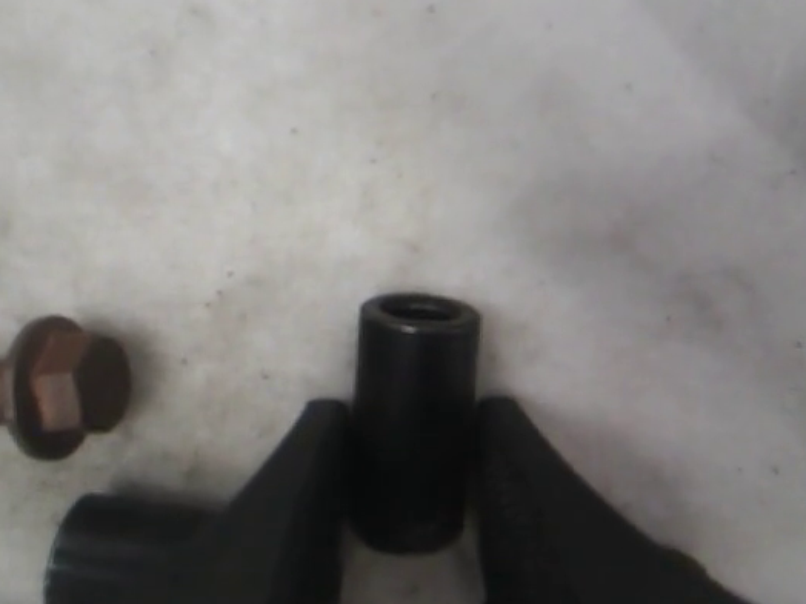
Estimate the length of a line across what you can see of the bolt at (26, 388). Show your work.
Actual size ~ 1.8 cm
Opposite edges: (26, 326), (26, 452)
Size in the image = 452 - 326 = 126 px
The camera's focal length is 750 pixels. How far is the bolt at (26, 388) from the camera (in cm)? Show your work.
Distance from the camera = focal length * actual size / size in the image = 750 * 1.8 / 126 = 10.7 cm
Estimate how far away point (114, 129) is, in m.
0.112
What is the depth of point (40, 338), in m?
0.108
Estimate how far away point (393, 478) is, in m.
0.105
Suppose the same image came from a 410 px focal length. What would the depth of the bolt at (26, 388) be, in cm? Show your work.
Distance from the camera = focal length * actual size / size in the image = 410 * 1.8 / 126 = 5.9 cm
